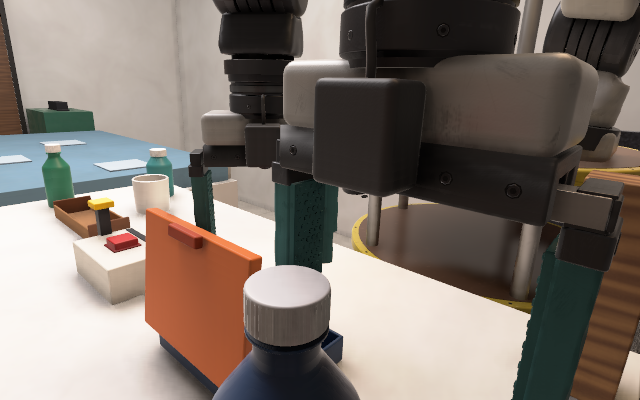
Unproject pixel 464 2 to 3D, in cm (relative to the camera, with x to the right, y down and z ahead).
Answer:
(4.3, -5.8, 11.0)

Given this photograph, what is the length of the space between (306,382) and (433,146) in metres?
0.099

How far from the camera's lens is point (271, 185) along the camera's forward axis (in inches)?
121.90

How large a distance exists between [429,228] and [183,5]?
3468mm

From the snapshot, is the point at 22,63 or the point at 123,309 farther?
the point at 22,63

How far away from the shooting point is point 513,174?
0.358 feet

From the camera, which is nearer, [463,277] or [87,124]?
[463,277]

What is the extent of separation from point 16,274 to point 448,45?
666 millimetres

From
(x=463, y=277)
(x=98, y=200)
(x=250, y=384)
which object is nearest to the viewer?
(x=250, y=384)

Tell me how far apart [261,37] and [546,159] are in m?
0.264

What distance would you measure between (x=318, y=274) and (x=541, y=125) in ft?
0.312

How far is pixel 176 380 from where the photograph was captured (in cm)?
36.0

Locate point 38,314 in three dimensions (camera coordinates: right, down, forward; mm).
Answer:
(-342, 139, 455)

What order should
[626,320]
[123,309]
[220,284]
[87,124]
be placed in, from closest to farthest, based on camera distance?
[220,284] < [626,320] < [123,309] < [87,124]

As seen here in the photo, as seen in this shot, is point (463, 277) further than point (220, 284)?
Yes

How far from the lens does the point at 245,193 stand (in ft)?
11.003

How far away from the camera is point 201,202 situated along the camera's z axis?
1.183ft

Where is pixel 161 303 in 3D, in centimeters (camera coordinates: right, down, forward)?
(-15.3, 10.0, 36.0)

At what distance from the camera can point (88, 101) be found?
3.145 meters

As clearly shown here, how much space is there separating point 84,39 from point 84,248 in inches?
128.60

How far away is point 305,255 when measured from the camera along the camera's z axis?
206mm

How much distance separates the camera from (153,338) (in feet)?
1.374

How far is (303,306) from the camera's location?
0.432ft
